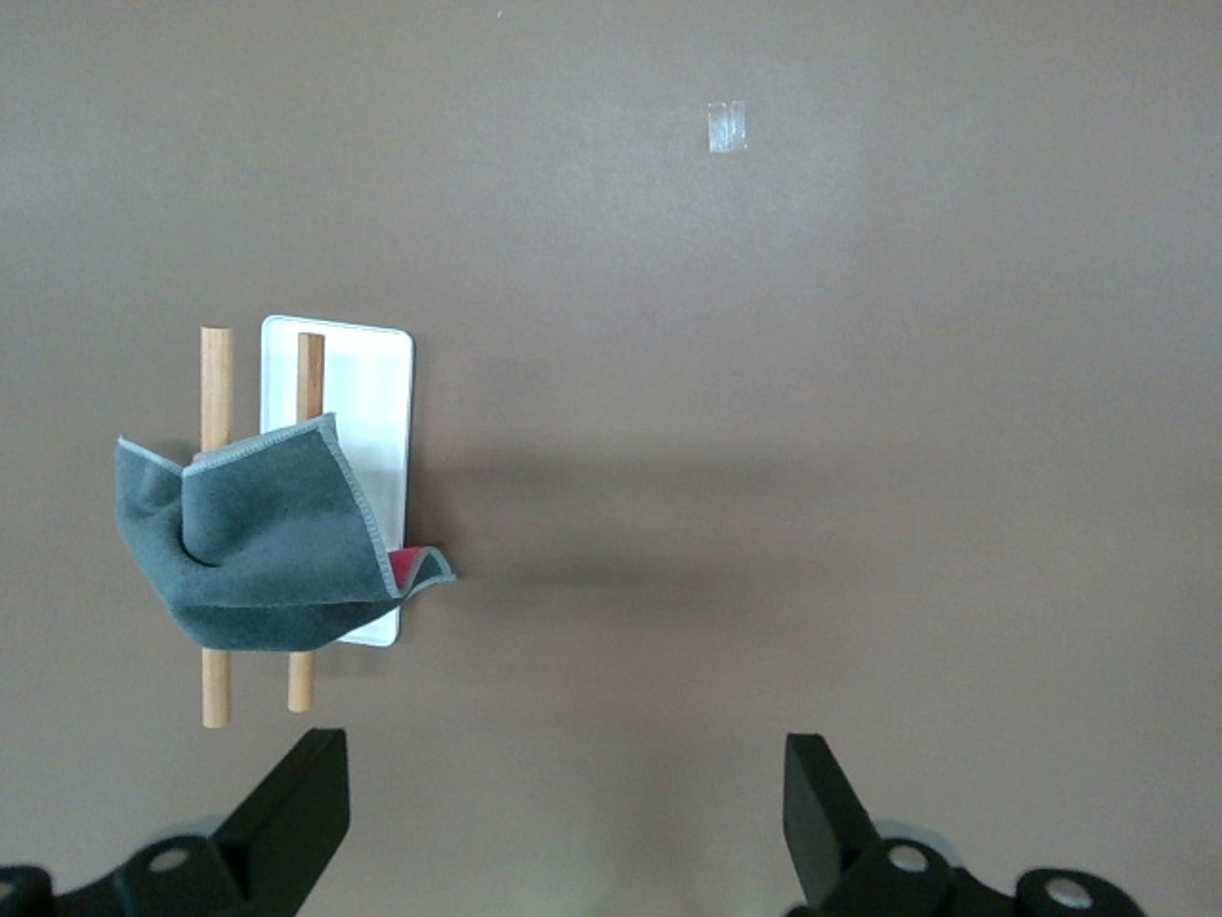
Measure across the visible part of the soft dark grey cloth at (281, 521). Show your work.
Physical span ≈ 13.3 cm
Edges: (272, 432), (296, 651)
Span in the image = √((296 - 272)² + (651 - 432)²) = 220 px
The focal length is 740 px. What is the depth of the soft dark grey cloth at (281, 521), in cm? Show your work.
Distance = focal length × physical span / span in the image = 740 × 13.3 / 220 = 44.7 cm
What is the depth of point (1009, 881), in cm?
60.5
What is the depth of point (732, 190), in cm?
49.7
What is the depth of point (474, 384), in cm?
53.2
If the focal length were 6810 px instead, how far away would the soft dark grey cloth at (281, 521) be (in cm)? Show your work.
Distance = focal length × physical span / span in the image = 6810 × 13.3 / 220 = 411.7 cm
